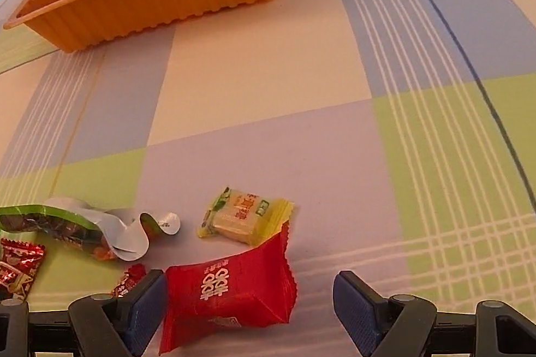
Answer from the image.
If this image were projected onto a see-through screen, is the orange tray located at (85,11) on the left or right for viewers behind the screen?
A: right
B: left
Answer: A
From the middle of the image, which direction, right or left, should a sideways sweep go so that it meets the orange tray located at (85,11) on its way to the border?
A: right
B: left
Answer: B
